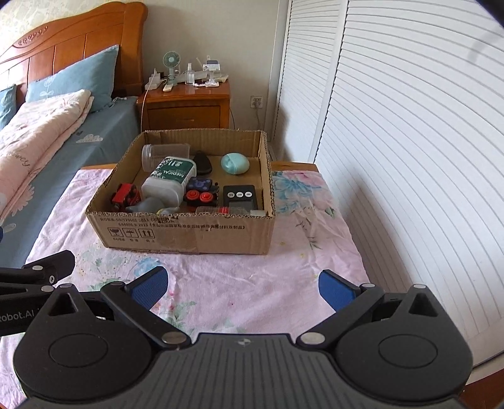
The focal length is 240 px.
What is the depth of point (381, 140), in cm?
44.5
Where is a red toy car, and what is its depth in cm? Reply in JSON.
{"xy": [125, 195], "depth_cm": 30.8}
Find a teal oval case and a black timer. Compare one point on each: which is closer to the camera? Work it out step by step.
Teal oval case: at (234, 164), depth ≈ 42.0 cm
Black timer: at (240, 196), depth ≈ 36.8 cm
Comparison: 36.8 < 42.0
Closer: black timer
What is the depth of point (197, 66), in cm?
120.5
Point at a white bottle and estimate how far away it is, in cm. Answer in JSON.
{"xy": [168, 182], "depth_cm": 33.4}
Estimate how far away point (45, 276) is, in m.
0.10
